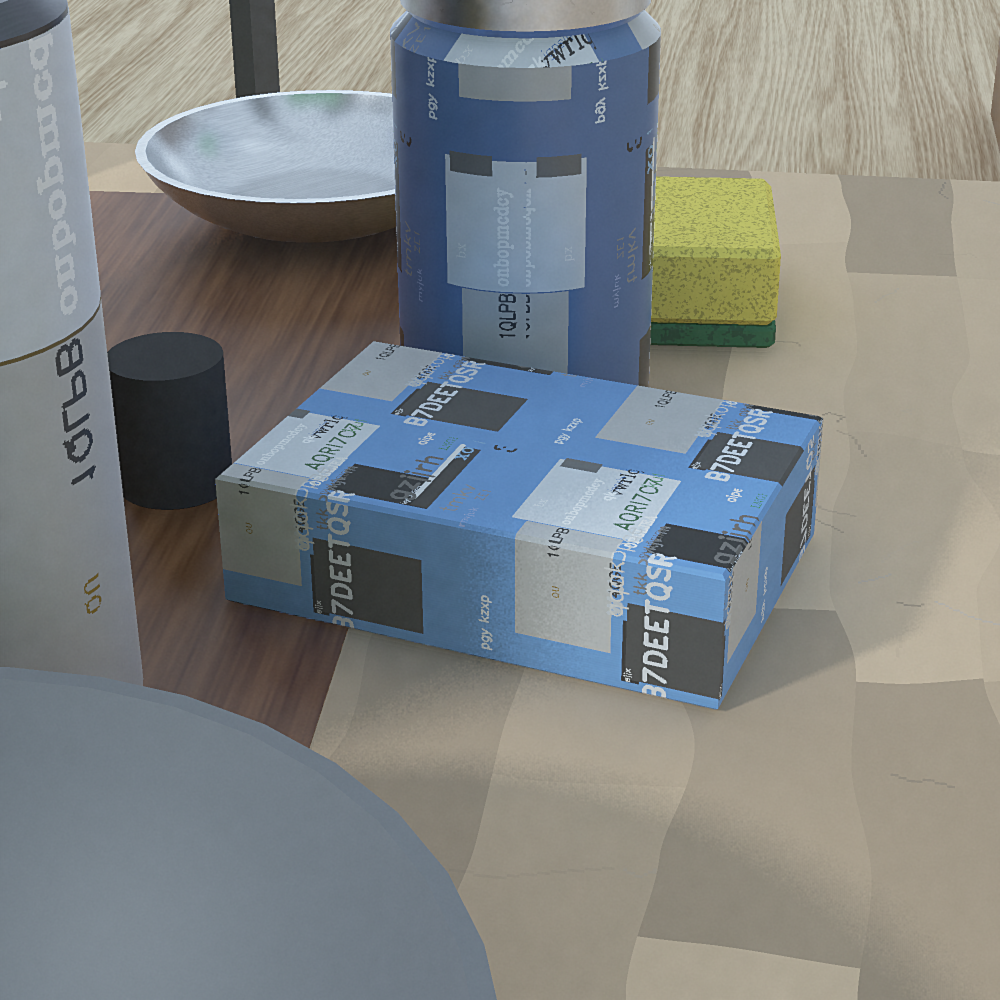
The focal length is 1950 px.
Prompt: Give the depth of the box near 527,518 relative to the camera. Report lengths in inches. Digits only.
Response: 14.3

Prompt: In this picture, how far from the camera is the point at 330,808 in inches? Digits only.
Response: 10.2

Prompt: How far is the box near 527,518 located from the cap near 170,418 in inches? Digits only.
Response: 3.7

